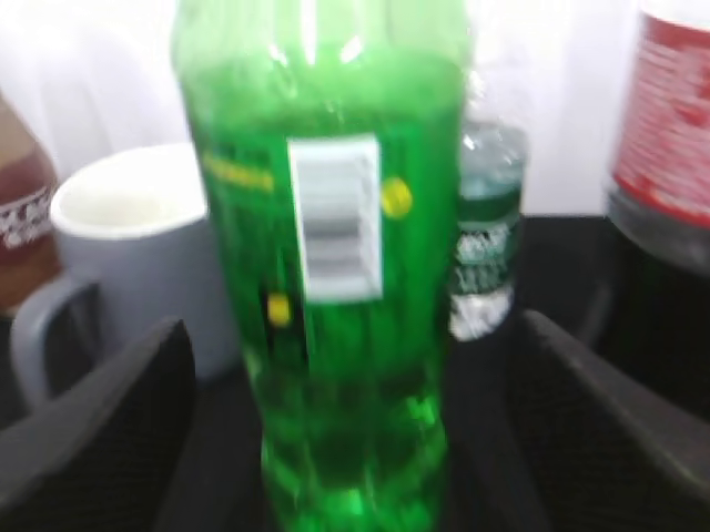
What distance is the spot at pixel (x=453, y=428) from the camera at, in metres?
0.277 m
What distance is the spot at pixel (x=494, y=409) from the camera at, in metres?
0.286 m
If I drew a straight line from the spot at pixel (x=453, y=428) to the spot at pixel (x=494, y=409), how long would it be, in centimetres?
2.6 cm
